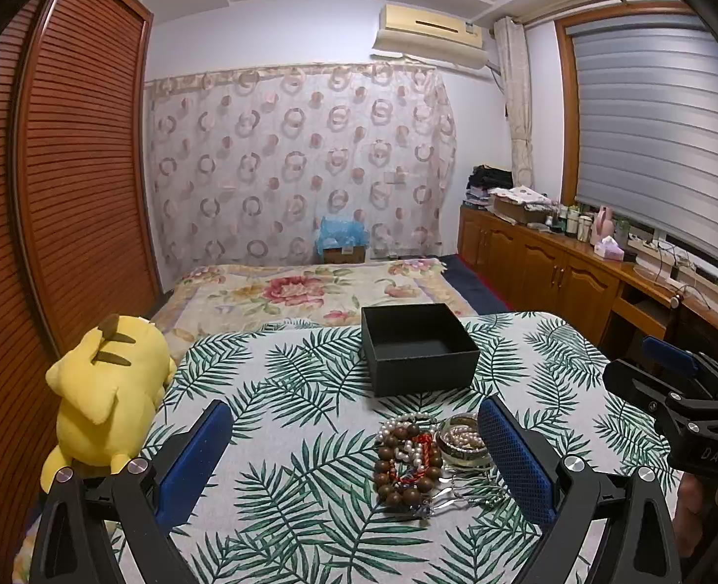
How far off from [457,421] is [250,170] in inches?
83.56

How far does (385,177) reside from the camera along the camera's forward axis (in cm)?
215.7

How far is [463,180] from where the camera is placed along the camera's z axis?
7.443 feet

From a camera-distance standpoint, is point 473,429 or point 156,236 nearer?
point 473,429

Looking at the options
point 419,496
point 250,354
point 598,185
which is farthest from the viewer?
point 598,185

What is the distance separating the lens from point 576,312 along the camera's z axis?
4.140ft

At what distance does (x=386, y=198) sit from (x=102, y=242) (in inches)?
74.61

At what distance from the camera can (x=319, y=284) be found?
53.58 inches

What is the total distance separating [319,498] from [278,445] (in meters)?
0.076

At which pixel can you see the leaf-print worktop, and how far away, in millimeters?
(276, 471), 243 millimeters

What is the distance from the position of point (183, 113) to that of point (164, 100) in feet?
0.738

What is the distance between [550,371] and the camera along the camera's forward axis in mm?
373

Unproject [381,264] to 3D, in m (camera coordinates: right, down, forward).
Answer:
(0.115, -0.144, 1.571)

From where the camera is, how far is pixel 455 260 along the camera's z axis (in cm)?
163.9

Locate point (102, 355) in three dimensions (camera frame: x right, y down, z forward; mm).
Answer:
(-554, 124, 469)

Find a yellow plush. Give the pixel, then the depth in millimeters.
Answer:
(110, 389), 407 millimeters

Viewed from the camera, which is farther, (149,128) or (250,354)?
(149,128)

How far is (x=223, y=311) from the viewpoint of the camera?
43.09 inches

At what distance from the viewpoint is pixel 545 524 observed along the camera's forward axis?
0.157 ft
